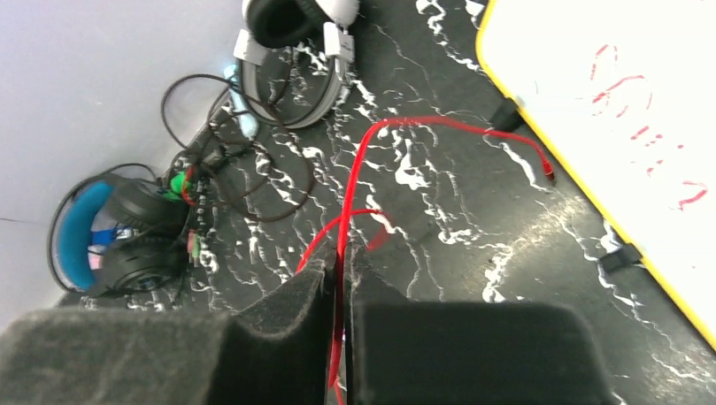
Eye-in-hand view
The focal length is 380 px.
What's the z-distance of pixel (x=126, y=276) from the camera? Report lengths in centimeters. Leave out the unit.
50
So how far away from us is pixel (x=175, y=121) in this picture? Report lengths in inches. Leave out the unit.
23
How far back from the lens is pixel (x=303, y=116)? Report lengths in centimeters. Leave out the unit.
46
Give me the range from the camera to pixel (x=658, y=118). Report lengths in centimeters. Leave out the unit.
23
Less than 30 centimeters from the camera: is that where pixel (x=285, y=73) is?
no
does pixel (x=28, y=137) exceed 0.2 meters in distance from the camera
yes
